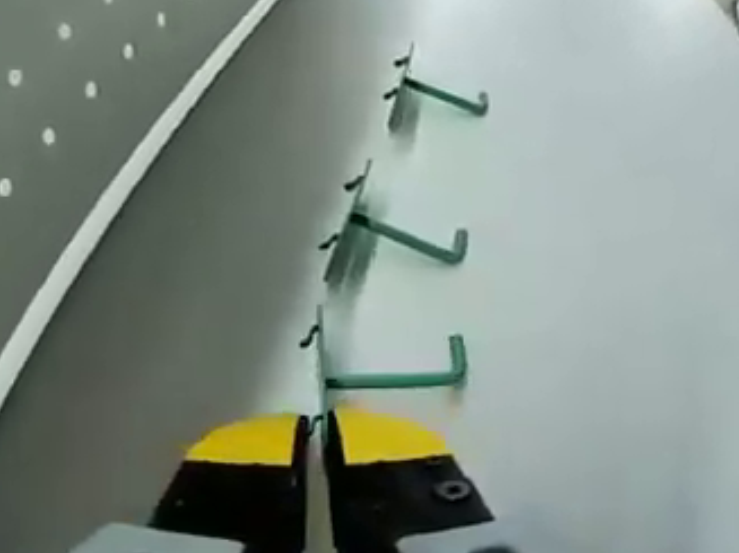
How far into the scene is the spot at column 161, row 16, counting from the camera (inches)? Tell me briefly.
It's roughly 6.5 in from the lens.
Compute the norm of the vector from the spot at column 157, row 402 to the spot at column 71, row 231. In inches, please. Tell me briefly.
2.9 in or so.
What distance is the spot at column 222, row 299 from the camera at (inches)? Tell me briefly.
I'd estimate 6.0 in.
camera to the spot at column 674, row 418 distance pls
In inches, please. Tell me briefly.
Its depth is about 5.0 in.
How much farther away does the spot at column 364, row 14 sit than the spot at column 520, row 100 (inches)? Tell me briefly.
Around 1.7 in deeper.
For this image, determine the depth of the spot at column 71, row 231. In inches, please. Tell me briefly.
Approximately 5.9 in.
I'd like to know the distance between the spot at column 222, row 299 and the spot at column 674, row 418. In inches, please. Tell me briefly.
My estimate is 6.1 in.
